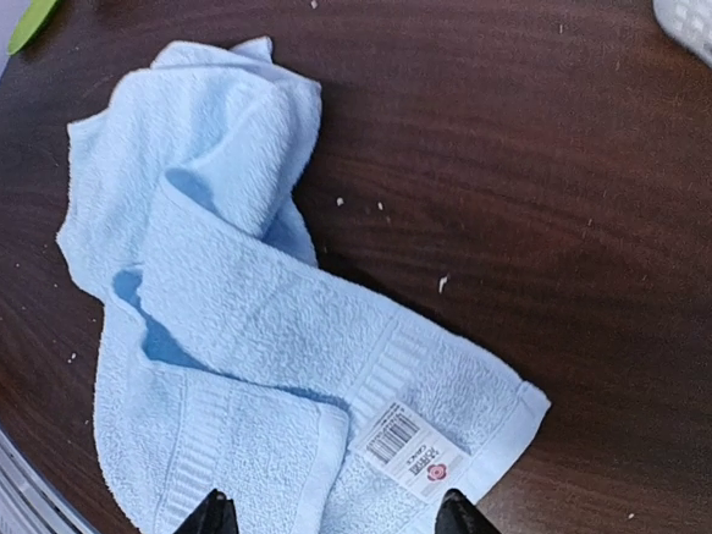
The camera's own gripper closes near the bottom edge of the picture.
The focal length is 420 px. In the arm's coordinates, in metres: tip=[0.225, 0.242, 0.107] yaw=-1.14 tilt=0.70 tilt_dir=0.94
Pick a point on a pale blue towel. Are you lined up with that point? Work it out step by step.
Pale blue towel: at (249, 331)
Where the gripper would land, going straight down: (409, 447)
Offset right in the picture ≈ -0.065 m
Offset up in the picture ≈ 0.053 m
Picture right, in the arm's axes = (cos(yaw), sin(yaw)) = (cos(-1.14), sin(-1.14)) = (0.418, -0.909)
Picture up, in the arm's axes = (-sin(yaw), cos(yaw)) = (0.909, 0.418)
Move = offset right × picture right + offset up × picture up = -0.065 × (0.418, -0.909) + 0.053 × (0.909, 0.418) = (0.021, 0.081) m
New position = tip + move = (0.225, 0.242) + (0.021, 0.081) = (0.246, 0.323) m
Distance to move = √(0.021² + 0.081²) = 0.084 m
Lined up (within 0.02 m)? 0.084 ≥ 0.02, so no
